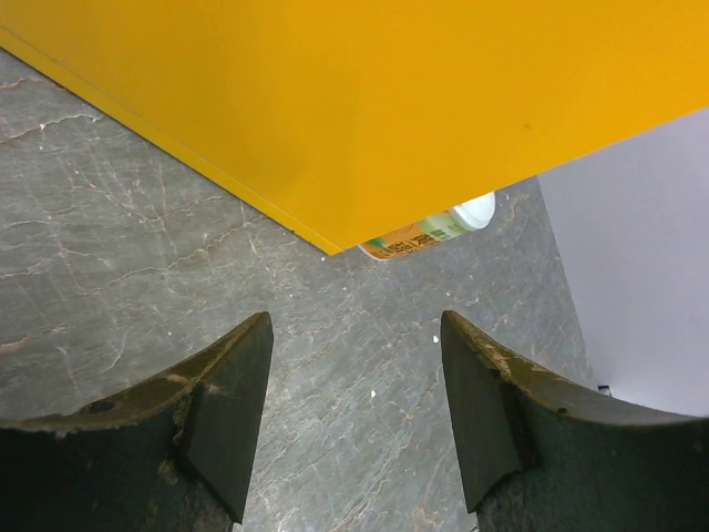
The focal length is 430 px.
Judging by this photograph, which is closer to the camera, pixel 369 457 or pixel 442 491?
pixel 369 457

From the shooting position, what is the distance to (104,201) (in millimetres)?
192

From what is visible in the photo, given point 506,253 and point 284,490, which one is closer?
point 284,490

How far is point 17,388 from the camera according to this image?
0.15 metres

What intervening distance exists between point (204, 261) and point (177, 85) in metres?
0.08

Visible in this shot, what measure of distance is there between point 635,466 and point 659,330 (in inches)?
31.08

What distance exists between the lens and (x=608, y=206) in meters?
0.73

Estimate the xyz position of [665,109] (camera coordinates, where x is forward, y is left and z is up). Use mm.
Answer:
(168, -120, 61)

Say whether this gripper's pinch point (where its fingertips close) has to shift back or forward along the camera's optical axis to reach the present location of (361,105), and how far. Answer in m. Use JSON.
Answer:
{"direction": "forward", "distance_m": 0.034}

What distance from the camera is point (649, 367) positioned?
2.308 ft

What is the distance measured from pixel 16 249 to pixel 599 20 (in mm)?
225

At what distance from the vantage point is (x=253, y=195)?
0.803ft

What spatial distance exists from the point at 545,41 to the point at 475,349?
4.53 inches

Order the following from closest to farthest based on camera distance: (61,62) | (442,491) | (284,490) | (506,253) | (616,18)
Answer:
(616,18), (61,62), (284,490), (442,491), (506,253)

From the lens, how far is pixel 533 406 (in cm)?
7.3

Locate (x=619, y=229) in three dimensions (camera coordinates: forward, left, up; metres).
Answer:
(0.722, -0.436, 0.059)

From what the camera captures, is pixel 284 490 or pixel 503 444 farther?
pixel 284 490

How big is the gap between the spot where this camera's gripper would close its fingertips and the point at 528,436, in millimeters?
83

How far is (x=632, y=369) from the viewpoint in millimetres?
719

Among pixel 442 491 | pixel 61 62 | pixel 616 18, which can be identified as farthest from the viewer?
pixel 442 491

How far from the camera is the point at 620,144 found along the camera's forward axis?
72.1cm

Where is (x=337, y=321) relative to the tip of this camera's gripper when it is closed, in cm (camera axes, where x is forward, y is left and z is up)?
(13.5, 1.3, -1.8)

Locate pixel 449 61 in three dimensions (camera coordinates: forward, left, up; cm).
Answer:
(16.1, -3.3, 7.6)

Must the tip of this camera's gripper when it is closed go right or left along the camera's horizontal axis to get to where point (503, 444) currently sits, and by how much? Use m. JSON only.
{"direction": "right", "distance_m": 0.031}

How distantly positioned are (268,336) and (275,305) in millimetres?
111

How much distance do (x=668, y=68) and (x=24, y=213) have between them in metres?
0.25

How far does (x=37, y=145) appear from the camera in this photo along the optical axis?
0.582 ft
